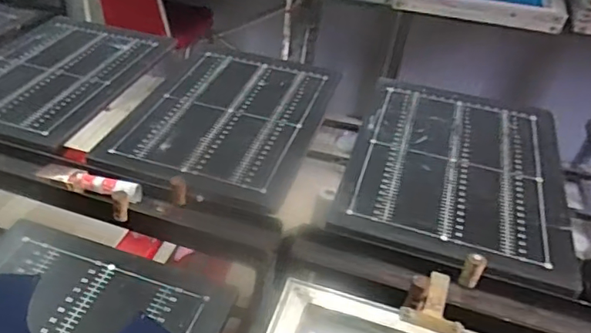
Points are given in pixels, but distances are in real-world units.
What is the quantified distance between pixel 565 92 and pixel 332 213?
167.5 centimetres

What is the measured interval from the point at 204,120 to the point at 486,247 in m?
0.590

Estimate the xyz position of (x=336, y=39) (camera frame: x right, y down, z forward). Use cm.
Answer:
(15.5, -53.1, 237.4)

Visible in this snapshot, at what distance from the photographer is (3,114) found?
1.041 meters

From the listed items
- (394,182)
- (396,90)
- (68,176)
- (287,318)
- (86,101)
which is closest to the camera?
(287,318)

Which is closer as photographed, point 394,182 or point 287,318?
point 287,318

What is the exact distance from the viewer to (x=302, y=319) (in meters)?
0.722

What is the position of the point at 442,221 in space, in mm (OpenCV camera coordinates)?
(242, 97, 942)

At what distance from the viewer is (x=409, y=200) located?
0.976 metres

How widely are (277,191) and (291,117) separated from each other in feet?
0.788

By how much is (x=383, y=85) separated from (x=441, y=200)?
0.431m

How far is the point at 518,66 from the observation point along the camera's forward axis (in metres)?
2.341

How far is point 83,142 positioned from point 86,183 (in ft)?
0.565

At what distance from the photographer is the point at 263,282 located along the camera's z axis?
30.79 inches

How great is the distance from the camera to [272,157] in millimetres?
1054

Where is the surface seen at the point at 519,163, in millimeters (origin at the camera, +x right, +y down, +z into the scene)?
(423, 0, 1109)

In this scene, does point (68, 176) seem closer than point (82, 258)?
No

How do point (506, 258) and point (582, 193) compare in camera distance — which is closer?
point (506, 258)

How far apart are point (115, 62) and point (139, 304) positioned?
76.1 cm

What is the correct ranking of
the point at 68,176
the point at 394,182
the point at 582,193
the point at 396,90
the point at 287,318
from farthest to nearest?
the point at 582,193, the point at 396,90, the point at 394,182, the point at 68,176, the point at 287,318

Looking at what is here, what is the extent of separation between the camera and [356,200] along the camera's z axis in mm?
953

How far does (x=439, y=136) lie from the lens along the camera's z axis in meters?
1.159

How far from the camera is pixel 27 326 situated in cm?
65.6
